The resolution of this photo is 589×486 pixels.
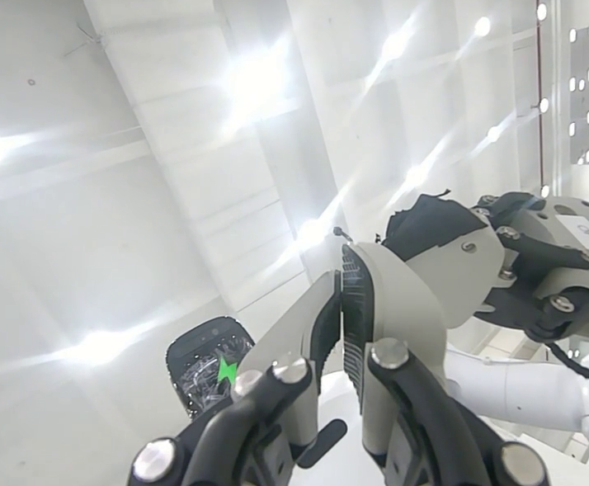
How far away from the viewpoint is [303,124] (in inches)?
124.57

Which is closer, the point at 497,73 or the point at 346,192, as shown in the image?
the point at 346,192

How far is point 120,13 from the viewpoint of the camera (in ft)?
7.532

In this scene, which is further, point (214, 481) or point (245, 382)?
point (245, 382)

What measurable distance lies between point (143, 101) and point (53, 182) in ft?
2.342

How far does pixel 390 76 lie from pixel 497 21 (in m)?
2.167

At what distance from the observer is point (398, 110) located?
3731 mm

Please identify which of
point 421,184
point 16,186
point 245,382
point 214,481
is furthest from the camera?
point 421,184

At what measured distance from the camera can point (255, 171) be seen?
2.921 metres

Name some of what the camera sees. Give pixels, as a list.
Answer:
- zip tie (339, 233)

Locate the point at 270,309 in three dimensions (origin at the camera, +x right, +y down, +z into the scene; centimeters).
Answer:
(-17.5, 56.4, 311.1)

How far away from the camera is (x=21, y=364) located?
2.353 m

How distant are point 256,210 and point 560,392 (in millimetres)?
2624

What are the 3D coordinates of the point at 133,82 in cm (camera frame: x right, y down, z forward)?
(-92.0, -93.1, 236.4)

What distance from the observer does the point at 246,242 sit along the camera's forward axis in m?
2.931

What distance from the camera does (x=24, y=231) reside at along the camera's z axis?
234.1 centimetres

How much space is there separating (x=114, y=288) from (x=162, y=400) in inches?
37.02

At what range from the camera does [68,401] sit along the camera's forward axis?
2.544 m
